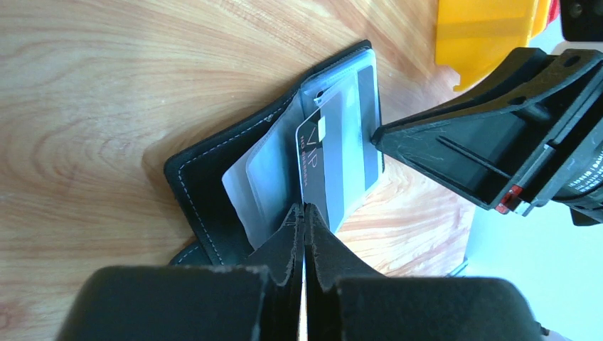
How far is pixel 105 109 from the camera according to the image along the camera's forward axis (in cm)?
9.6

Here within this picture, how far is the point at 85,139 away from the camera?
0.308 feet

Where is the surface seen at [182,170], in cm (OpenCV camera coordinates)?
(-4.5, -0.1, 11.1)

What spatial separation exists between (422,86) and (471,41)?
0.181 feet

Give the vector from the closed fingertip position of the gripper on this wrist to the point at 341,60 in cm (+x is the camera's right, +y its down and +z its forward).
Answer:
(2.1, -8.2, 2.7)

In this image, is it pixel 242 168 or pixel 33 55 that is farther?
pixel 242 168

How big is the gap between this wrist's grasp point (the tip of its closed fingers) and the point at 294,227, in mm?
40

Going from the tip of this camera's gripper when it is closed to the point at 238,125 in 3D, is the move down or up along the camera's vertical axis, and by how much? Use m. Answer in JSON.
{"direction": "up", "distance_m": 0.038}

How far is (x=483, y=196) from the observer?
7.44 inches

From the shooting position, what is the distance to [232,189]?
0.121 meters

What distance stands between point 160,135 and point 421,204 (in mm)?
324

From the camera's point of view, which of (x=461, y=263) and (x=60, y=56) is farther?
(x=461, y=263)

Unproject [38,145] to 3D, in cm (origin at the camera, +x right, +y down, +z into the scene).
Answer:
(-7.5, -0.8, 8.5)

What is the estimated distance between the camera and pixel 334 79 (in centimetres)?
16.4

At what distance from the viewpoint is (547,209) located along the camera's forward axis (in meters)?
0.634

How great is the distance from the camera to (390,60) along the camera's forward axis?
237 mm

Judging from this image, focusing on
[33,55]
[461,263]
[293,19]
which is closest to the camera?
[33,55]

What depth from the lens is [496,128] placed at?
0.593ft

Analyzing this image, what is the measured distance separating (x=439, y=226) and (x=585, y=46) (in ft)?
1.010

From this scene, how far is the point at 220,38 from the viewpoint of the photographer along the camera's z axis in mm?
123

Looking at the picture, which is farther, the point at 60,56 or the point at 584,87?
the point at 584,87

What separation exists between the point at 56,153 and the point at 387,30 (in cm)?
21.5

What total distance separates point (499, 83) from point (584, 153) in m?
0.061

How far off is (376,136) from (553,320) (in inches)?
27.91

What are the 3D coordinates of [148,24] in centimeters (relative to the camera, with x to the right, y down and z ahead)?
(-5.3, -5.0, 10.1)

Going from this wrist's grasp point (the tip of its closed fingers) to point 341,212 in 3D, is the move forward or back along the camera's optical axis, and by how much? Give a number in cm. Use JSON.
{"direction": "forward", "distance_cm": 4.2}

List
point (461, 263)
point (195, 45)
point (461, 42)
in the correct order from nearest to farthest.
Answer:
point (195, 45)
point (461, 42)
point (461, 263)
